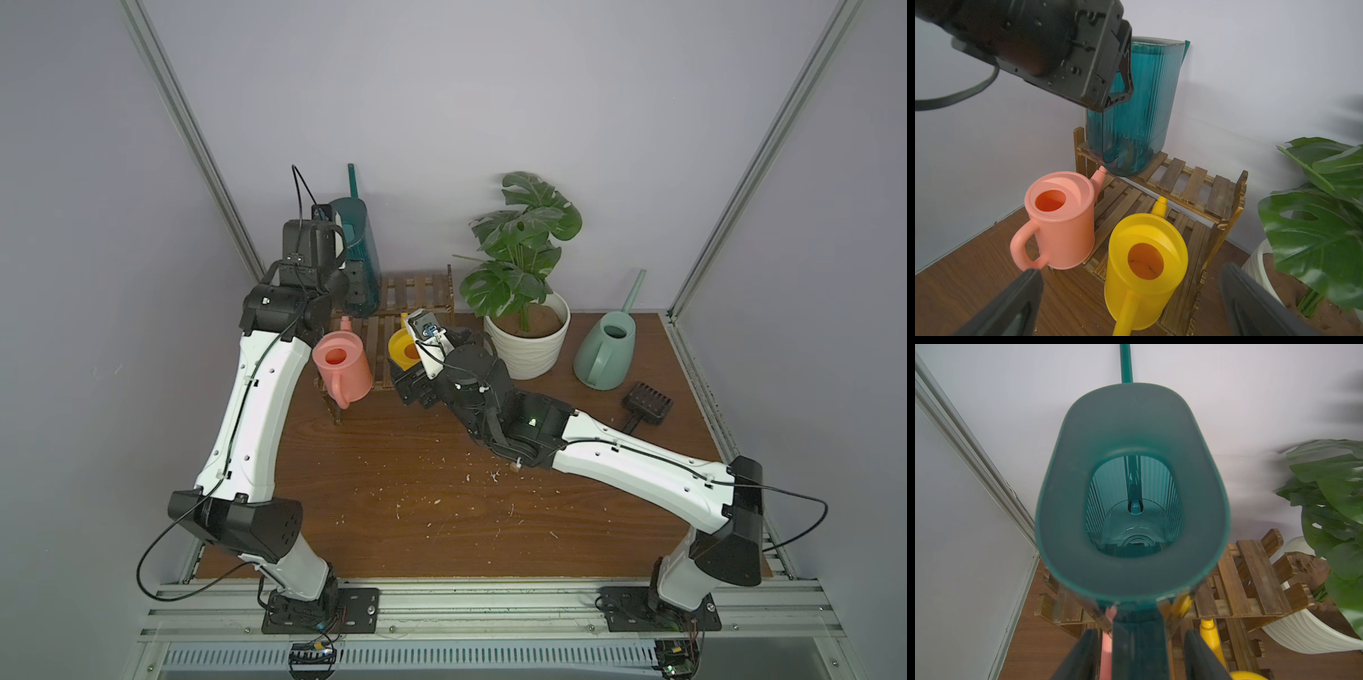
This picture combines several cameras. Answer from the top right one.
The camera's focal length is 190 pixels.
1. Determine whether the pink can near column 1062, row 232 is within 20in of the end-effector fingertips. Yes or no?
Yes
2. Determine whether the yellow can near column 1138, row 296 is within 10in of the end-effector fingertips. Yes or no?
Yes
